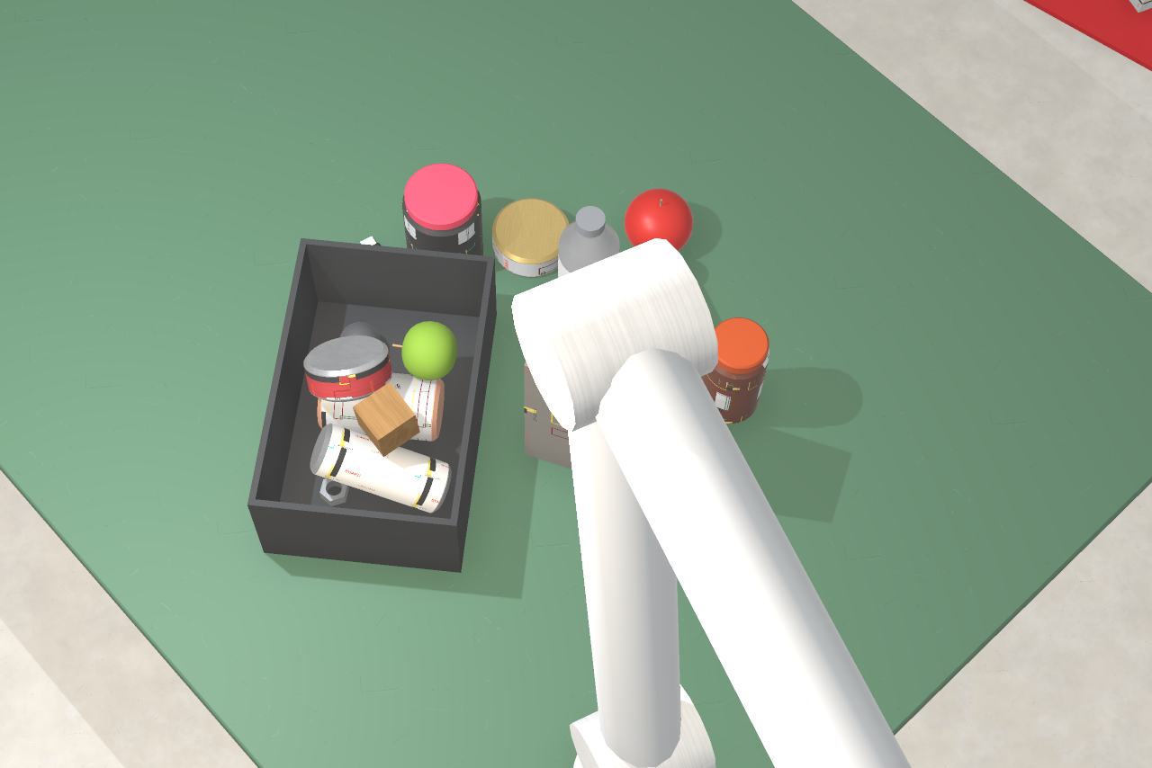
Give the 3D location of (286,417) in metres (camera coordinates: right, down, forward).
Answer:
(-0.294, 0.034, 1.841)

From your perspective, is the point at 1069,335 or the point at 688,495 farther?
the point at 1069,335

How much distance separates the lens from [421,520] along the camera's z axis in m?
1.715

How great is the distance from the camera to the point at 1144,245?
279.3 cm

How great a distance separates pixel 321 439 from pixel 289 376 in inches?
3.33

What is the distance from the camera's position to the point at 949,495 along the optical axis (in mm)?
1870

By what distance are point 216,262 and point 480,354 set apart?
0.365 meters

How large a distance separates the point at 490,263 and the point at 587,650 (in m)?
0.403

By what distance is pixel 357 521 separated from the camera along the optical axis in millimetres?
1727

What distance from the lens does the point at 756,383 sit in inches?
72.08

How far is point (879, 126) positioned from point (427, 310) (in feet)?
1.870

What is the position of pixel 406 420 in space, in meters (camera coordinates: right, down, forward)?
(-0.165, 0.035, 1.758)

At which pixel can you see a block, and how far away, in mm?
[386,419], 1759 mm

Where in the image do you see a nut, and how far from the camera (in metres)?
(333, 498), 1.836 metres

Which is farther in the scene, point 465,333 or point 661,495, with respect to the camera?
point 465,333

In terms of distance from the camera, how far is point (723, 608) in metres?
1.050

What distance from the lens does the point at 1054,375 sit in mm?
1938

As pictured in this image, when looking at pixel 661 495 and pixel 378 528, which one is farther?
pixel 378 528

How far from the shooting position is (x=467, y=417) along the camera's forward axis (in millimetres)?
1766
